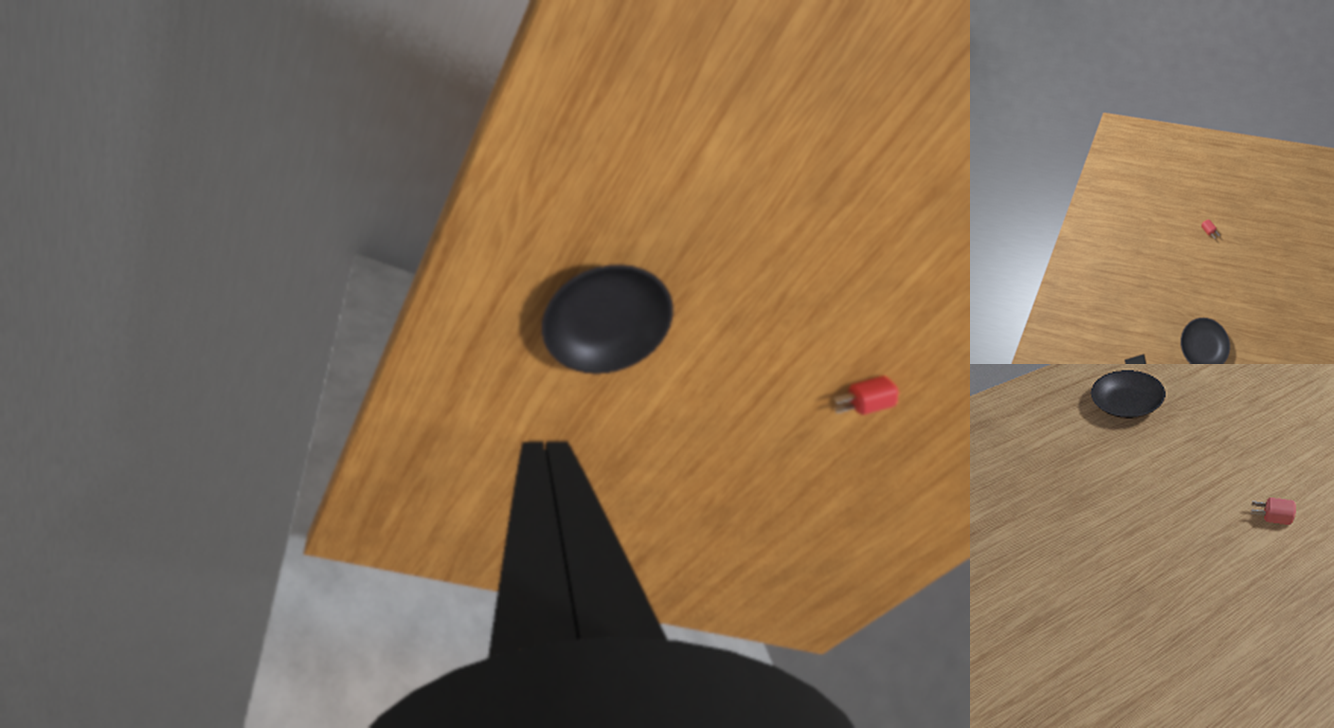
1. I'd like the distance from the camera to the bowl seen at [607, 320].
Its depth is about 0.480 meters.
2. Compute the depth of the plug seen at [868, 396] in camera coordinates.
The plug seen at [868, 396] sits about 0.525 meters away.
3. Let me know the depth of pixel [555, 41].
That's 0.357 meters.
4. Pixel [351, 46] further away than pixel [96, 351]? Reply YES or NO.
NO
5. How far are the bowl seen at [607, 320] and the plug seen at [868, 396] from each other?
It's about 0.249 meters.
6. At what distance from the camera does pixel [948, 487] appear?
It's 0.647 meters away.
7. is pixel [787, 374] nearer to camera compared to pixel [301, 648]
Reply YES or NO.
YES
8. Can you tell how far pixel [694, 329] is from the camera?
Around 0.495 meters.
